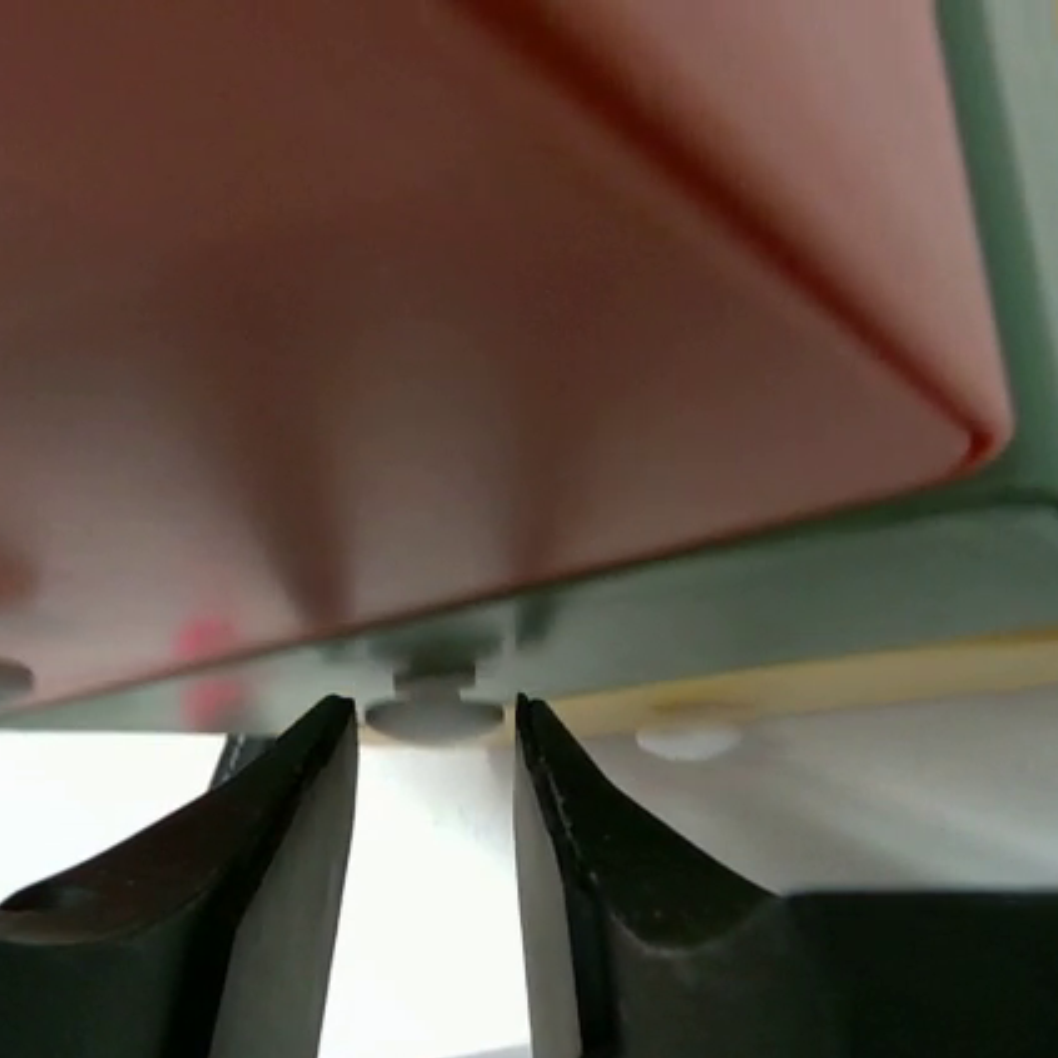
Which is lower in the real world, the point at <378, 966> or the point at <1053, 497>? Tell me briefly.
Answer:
The one that's lower is the point at <378, 966>.
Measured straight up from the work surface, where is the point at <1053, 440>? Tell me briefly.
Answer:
The point at <1053, 440> is 14.1 cm above the work surface.
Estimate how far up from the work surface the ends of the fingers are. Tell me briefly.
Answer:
To bring its tips level with the work surface, the hand must descend 11.3 cm.
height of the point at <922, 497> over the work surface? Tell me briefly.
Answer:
Relative to the work surface, the height of the point at <922, 497> is 14.4 cm.
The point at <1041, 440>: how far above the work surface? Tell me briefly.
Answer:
Measured up from the work surface, the point at <1041, 440> is at 14.2 cm.
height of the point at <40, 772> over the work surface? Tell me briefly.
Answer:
Measured up from the work surface, the point at <40, 772> is at 0.0 cm.
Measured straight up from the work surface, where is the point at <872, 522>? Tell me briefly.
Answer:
The point at <872, 522> is 14.4 cm above the work surface.
